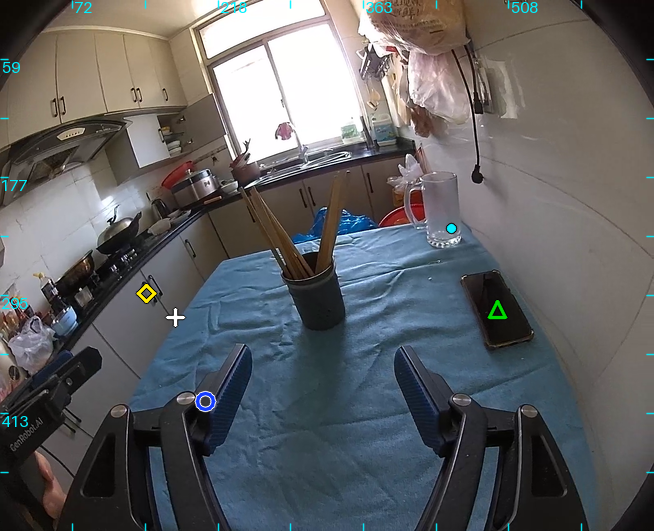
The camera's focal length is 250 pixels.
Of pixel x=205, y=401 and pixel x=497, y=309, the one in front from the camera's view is pixel x=205, y=401.
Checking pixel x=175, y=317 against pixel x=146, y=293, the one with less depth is pixel x=146, y=293.
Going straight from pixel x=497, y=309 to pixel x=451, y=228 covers 227mm.
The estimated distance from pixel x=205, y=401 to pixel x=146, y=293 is 1254mm.
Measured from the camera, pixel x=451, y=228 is 473mm away.
